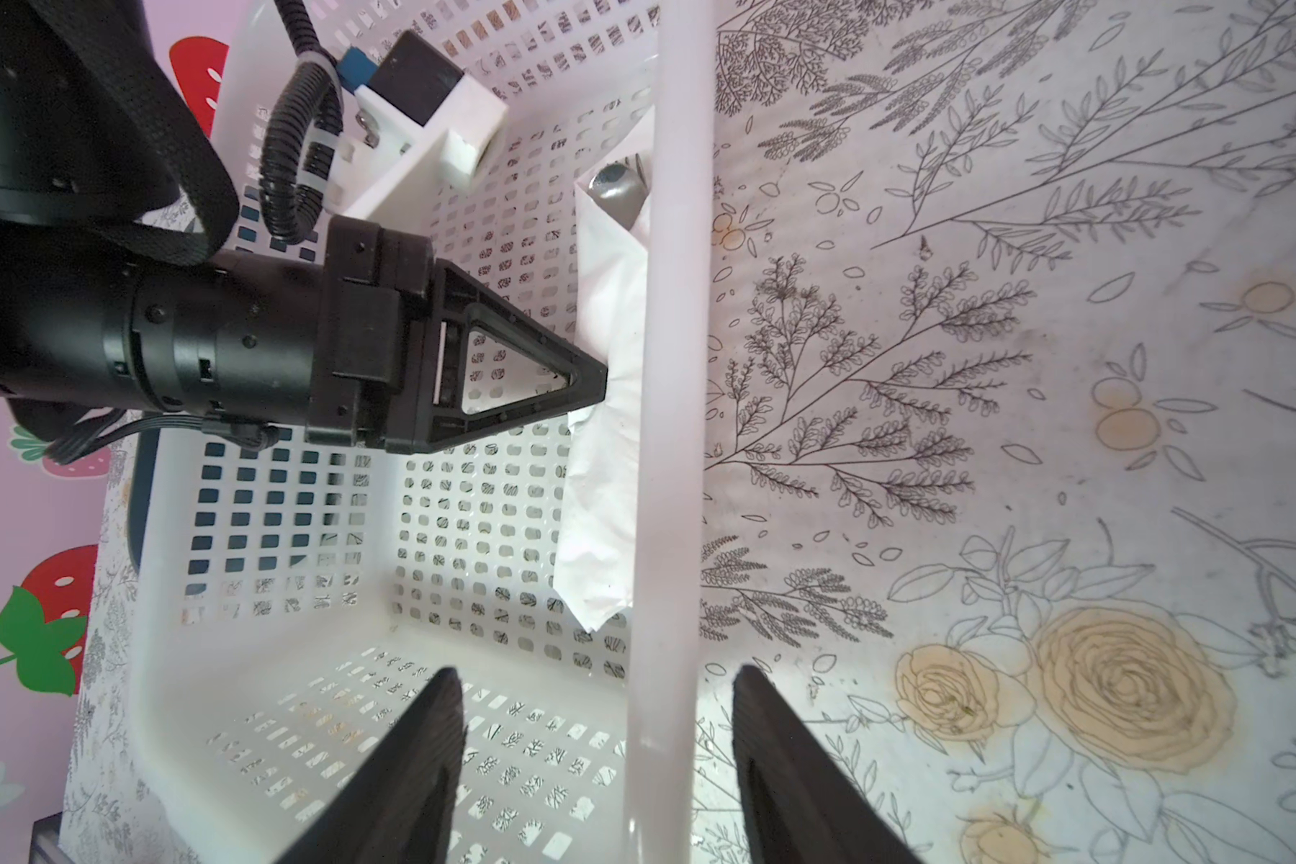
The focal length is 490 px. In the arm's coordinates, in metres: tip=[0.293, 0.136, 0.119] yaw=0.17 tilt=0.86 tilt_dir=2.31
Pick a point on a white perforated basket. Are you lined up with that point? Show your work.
White perforated basket: pixel (669, 374)
Going straight down, the gripper lands at: (619, 683)
Error right in the image ~ 0.013 m
Error up in the image ~ 0.063 m
Image right, in the arm's axes = (cos(yaw), sin(yaw)) = (cos(0.17), sin(0.17)) = (0.986, 0.169)
Image up, in the arm's axes = (-sin(yaw), cos(yaw)) = (-0.169, 0.986)
Move = error right * image right + error up * image up = 0.013 * (0.986, 0.169) + 0.063 * (-0.169, 0.986) = (0.002, 0.064) m
New position = tip + move = (0.293, 0.136) + (0.002, 0.064) = (0.295, 0.200) m
Distance to move = sqrt(0.002**2 + 0.064**2) = 0.064 m
Lined up (within 0.02 m)? 0.064 >= 0.02, so no
